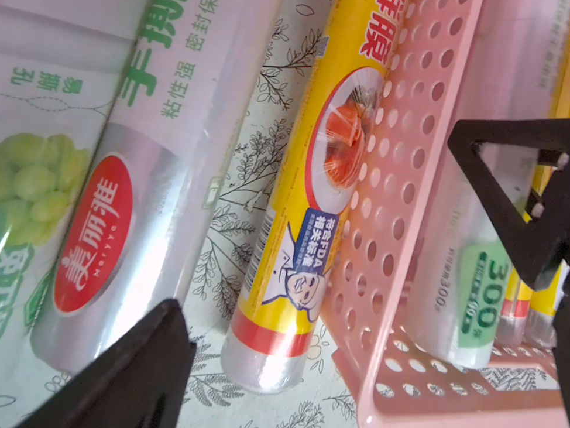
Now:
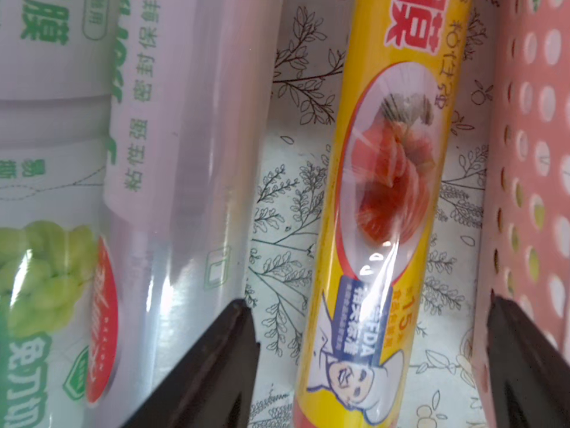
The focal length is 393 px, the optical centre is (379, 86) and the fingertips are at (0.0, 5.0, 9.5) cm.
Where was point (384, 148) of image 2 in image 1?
[350, 120]
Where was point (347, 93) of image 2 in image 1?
[324, 80]
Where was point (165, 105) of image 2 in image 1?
[211, 57]
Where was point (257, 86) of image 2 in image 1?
[258, 61]
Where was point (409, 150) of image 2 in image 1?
[363, 124]
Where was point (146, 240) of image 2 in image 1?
[174, 160]
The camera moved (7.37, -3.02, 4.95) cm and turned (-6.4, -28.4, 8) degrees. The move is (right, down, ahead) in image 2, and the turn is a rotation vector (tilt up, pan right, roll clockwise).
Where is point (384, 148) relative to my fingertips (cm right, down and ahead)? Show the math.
Same point in image 1: (350, 120)
Lens distortion: small
With the camera's turn undone = (350, 120) rotated by (6.4, 28.4, -8) degrees = (557, 66)
Disparity in x = 557 - 384 = 173 px
Pixels from centre = 557 - 379 = 178 px
Depth = (focal length · move right - pixels from centre · move ahead) / disparity = (393 · 7.37 - 178 · 4.95) / 173 = (2896.41 - 881.1) / 173 = 2015.31 / 173 = 11.6 cm
Right of the camera ≈ 0.1 cm
Down from the camera ≈ 1.7 cm
Offset = (right, down, depth) - fingertips = (0.1, 1.7, 11.6) - (0.0, 5.0, 9.5) = (0.1, -3.3, 2.1) cm
Between the fingers? no
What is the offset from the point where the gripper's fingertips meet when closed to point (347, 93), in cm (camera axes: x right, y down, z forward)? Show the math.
Same point in image 1: (324, 80)
Lens distortion: small
With the camera's turn undone = (324, 80) rotated by (6.4, 28.4, -8) degrees = (522, 27)
Disparity in x = 522 - 347 = 175 px
Pixels from centre = 522 - 379 = 143 px
Depth = (focal length · move right - pixels from centre · move ahead) / disparity = (393 · 7.37 - 143 · 4.95) / 175 = (2896.41 - 707.85) / 175 = 2188.56 / 175 = 12.5 cm
Right of the camera = (x - centre x) · depth / focal length = (347 - 379) · 12.5 / 393 = -1.0 cm
Down from the camera = (y - centre y) · depth / focal length = (93 - 86) · 12.5 / 393 = 0.2 cm
Offset = (right, down, depth) - fingertips = (-1.0, 0.2, 12.5) - (0.0, 5.0, 9.5) = (-1.0, -4.8, 3.0) cm
Between the fingers? no
